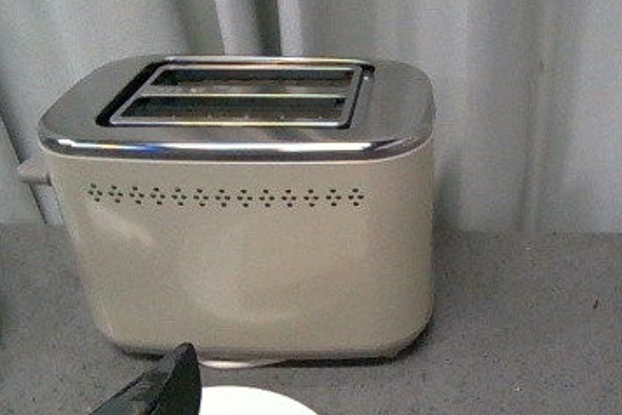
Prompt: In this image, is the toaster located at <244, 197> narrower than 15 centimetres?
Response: nope

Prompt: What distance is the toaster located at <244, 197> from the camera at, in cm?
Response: 41.9 centimetres

